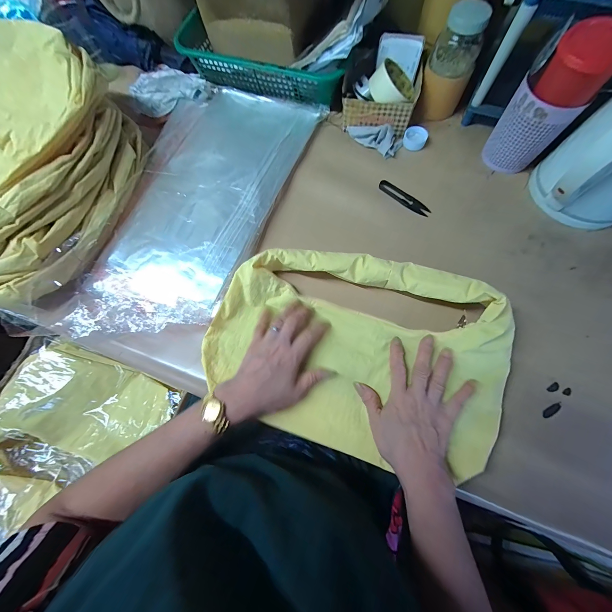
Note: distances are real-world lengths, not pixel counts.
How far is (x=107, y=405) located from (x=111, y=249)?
0.363m

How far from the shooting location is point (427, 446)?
0.970 feet

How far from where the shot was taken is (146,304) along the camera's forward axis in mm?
378

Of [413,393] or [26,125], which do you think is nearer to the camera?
[413,393]

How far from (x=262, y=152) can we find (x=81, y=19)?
20.20 inches

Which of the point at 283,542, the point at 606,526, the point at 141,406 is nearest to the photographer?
the point at 283,542

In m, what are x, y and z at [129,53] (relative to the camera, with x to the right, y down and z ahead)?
(-0.416, -0.596, 0.611)

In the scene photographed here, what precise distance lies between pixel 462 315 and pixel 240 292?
1.082 ft

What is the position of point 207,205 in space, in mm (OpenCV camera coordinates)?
(-169, -174, 445)

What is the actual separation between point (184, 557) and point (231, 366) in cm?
22.0

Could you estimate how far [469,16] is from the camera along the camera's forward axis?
0.394 meters

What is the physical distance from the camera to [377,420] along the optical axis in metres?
0.324

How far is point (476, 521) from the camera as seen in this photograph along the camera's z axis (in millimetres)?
384

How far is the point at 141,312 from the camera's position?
375 millimetres

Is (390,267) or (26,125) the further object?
(26,125)

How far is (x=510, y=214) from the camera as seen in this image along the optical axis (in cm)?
43.1

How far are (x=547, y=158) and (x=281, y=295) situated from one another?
0.492 m

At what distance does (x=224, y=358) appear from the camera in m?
0.373

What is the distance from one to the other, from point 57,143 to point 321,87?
0.430 metres

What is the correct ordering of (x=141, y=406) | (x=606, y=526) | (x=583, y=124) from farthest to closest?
1. (x=141, y=406)
2. (x=583, y=124)
3. (x=606, y=526)

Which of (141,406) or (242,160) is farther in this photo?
(141,406)

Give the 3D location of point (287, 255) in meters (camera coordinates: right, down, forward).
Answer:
(-0.027, -0.072, 0.373)

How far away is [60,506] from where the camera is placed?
258 mm
